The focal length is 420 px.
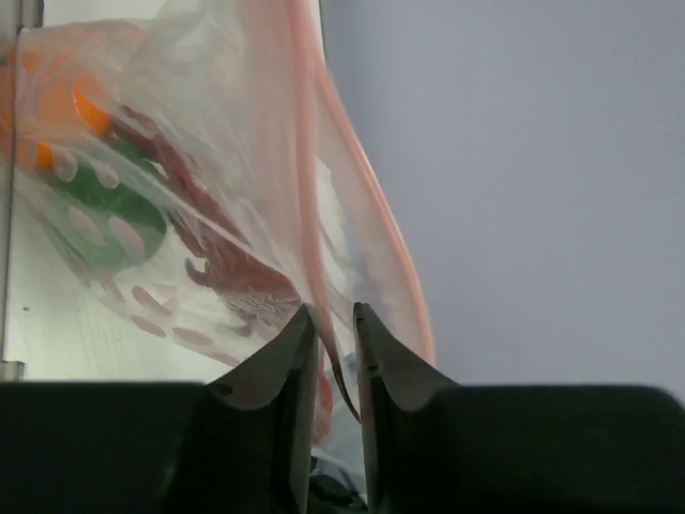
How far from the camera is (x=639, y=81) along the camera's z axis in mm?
467

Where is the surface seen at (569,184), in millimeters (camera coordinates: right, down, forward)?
(289, -97, 529)

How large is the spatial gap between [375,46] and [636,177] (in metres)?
0.397

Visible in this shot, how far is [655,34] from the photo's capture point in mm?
450

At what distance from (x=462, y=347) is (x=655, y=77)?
1.412ft

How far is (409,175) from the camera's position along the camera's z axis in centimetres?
64.6

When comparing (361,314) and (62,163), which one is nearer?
(361,314)

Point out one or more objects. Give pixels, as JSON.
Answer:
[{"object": "green pepper", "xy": [102, 214]}, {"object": "zipper strip", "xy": [305, 161]}]

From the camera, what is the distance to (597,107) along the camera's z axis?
0.494 m

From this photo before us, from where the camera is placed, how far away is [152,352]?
388 mm

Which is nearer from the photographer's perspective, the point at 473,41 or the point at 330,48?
the point at 473,41

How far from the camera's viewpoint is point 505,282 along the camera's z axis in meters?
0.605

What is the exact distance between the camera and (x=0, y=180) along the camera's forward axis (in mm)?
289

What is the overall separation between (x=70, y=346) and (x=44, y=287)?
5.1 cm

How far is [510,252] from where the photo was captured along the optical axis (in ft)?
1.940

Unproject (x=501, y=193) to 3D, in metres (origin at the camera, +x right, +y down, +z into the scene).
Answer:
(0.219, -0.094, 0.578)

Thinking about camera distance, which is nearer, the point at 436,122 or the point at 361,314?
the point at 361,314

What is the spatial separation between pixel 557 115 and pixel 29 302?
0.584m
